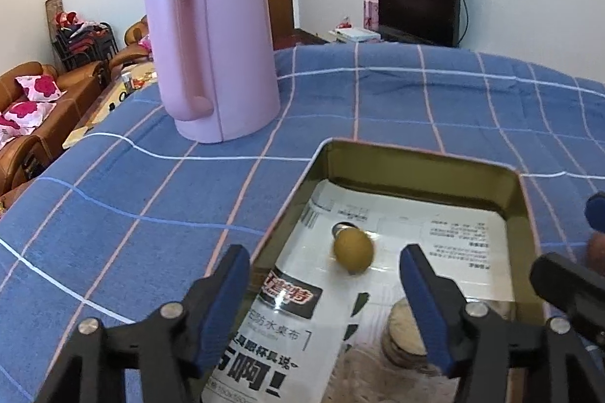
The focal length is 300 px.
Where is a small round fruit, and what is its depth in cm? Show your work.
Location: (352, 249)
Edge pixels: (337, 233), (369, 265)
Apparent size = sqrt((369 - 337)^2 + (265 - 233)^2) = 45 px
Physical size: about 2.8 cm
Depth = focal length * physical size / apparent size = 300 * 2.8 / 45 = 18.7 cm
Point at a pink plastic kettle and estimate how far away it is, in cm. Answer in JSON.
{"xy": [206, 5], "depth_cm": 23.6}
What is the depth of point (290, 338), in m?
0.15
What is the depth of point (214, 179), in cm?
26.6
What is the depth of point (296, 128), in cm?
33.3
